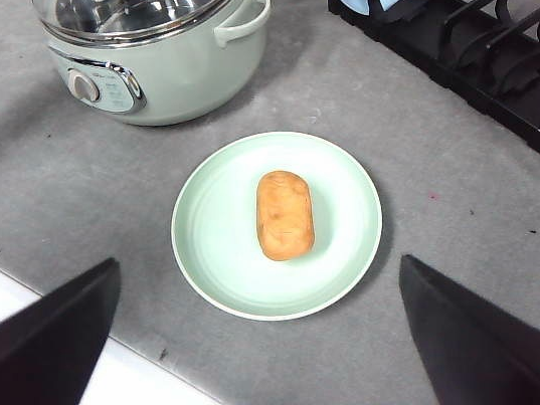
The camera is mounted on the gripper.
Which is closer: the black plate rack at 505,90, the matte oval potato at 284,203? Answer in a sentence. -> The matte oval potato is the nearer one.
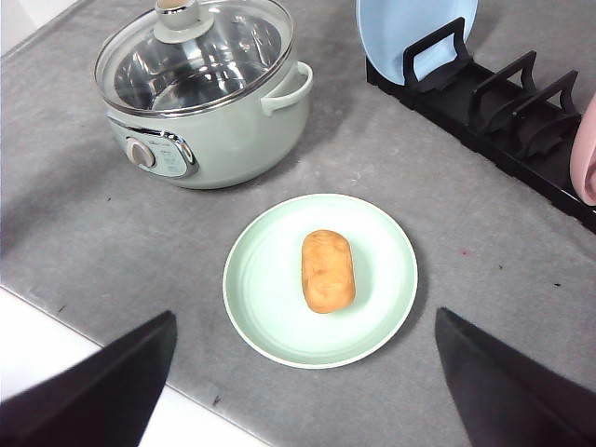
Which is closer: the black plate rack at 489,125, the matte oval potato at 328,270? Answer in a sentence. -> The matte oval potato is the nearer one.
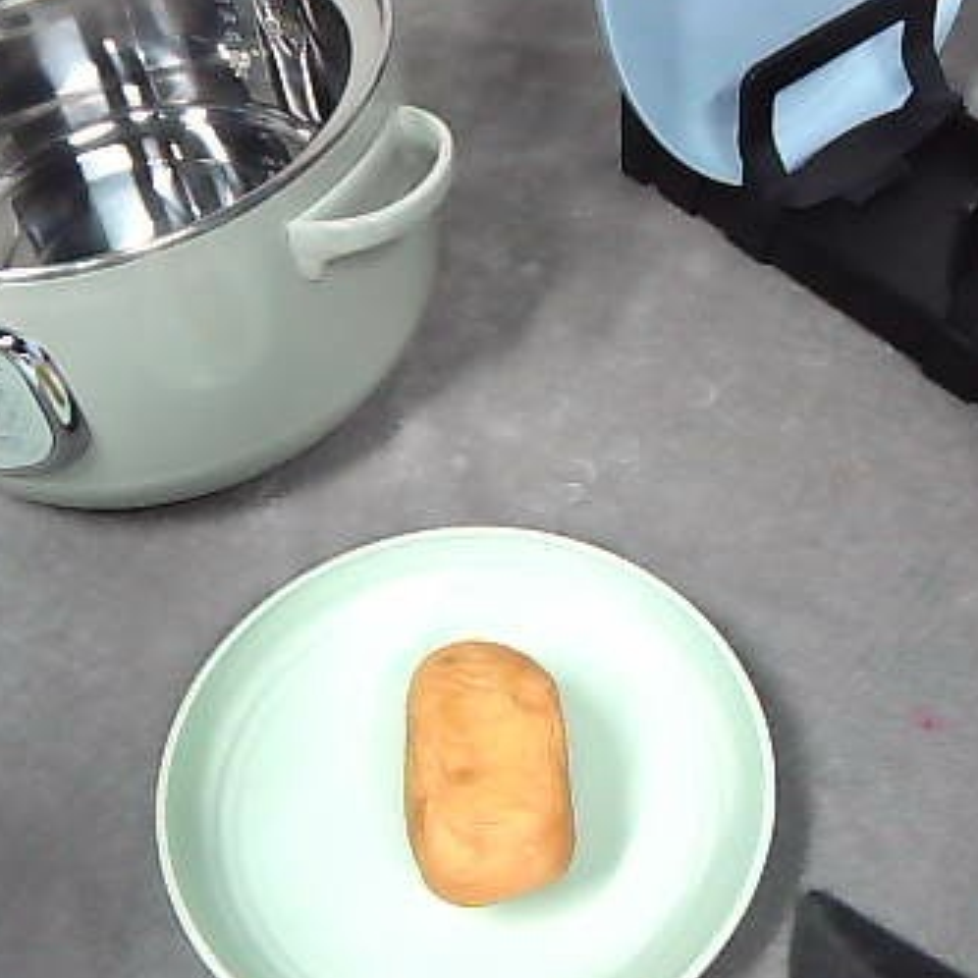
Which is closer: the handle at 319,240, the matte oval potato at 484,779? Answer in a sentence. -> The matte oval potato is the nearer one.
